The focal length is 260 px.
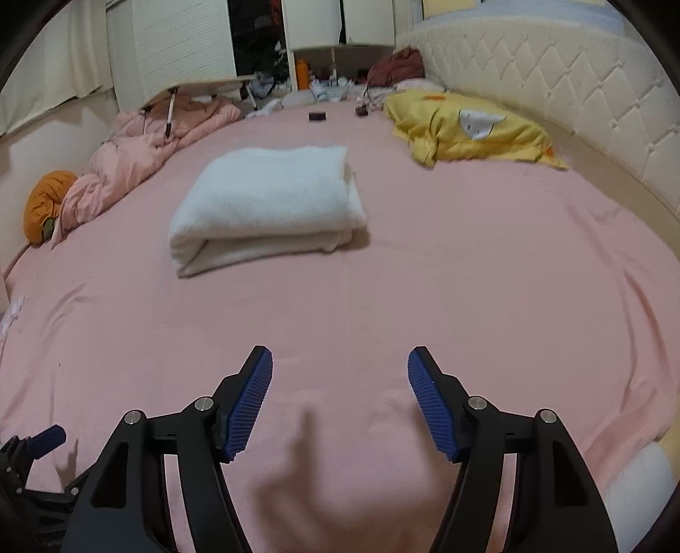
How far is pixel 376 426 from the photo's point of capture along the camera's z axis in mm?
150

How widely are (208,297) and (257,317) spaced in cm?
7.0

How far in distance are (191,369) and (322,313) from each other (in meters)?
0.127

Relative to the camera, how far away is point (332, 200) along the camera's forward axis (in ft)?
0.846

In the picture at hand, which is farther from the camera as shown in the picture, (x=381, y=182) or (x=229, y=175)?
(x=381, y=182)

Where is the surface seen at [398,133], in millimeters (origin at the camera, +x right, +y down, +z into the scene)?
(164, -408, 609)

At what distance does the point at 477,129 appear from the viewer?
0.418 meters

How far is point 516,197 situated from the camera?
33.4cm

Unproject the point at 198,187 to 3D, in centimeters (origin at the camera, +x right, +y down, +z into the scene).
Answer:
(-18.7, -12.9, 29.8)

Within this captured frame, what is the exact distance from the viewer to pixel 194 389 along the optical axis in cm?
17.6

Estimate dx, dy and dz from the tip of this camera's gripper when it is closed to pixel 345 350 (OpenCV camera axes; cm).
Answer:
(0.5, 1.4, 6.7)

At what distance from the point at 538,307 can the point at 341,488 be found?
0.745ft

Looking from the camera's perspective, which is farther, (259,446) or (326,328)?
(326,328)

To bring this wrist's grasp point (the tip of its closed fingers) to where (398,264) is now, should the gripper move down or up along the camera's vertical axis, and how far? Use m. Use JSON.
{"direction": "up", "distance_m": 0.056}

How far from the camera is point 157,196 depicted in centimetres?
50.0

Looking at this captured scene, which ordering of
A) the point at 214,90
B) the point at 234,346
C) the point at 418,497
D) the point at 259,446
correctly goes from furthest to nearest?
the point at 214,90 → the point at 234,346 → the point at 259,446 → the point at 418,497

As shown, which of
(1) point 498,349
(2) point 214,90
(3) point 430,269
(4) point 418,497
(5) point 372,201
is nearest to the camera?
(4) point 418,497

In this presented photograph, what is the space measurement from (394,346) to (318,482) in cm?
11.4

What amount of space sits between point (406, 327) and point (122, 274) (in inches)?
15.84

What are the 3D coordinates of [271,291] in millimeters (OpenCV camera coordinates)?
(-65, 6, 249)

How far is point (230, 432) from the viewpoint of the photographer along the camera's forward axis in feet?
0.213

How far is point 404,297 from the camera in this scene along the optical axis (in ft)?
0.747

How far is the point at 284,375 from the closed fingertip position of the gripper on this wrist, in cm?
7.5

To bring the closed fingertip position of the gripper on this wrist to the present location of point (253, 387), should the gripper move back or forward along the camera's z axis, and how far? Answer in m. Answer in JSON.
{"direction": "back", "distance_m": 0.039}

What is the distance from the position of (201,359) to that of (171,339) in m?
0.049

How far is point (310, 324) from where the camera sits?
0.711ft
